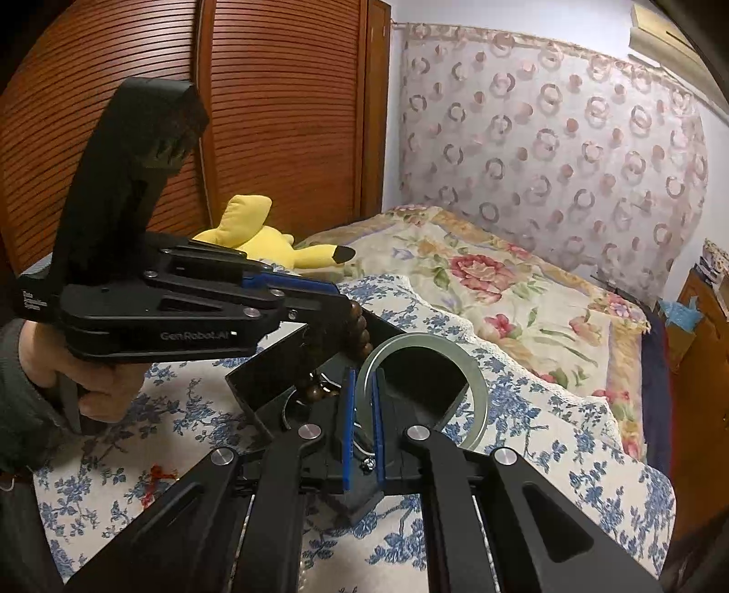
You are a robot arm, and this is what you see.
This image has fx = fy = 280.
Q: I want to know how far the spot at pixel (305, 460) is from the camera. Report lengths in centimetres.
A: 7.1
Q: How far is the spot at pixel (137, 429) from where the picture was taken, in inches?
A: 7.2
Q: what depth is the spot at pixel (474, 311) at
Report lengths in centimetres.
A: 77.2
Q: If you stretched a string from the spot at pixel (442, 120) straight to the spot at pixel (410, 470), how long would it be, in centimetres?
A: 215.4
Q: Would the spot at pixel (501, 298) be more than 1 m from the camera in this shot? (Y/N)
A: N
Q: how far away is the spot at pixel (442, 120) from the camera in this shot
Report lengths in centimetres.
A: 162.6
